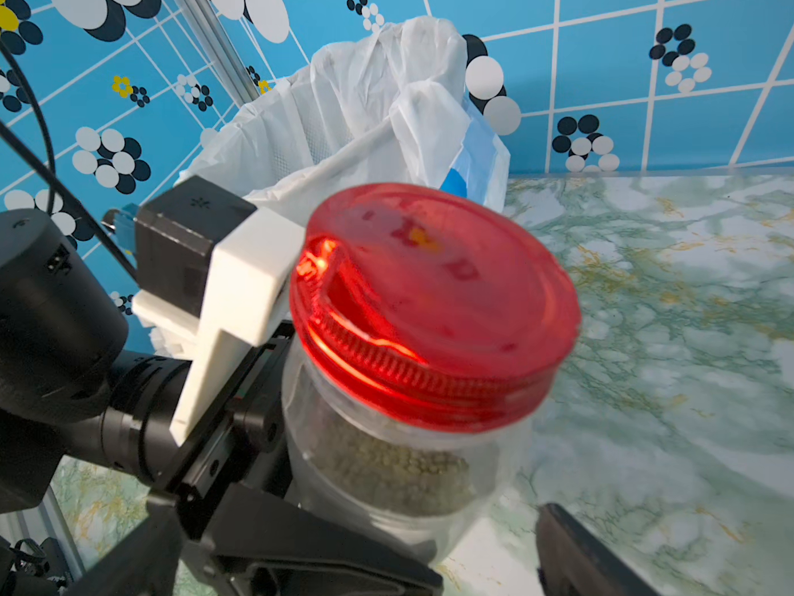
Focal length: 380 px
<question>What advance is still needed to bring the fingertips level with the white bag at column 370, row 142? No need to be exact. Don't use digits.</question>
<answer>one hundred sixty-eight millimetres</answer>
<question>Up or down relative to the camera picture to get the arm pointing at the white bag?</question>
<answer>up</answer>
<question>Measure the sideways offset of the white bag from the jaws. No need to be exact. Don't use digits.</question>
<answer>right eleven millimetres</answer>
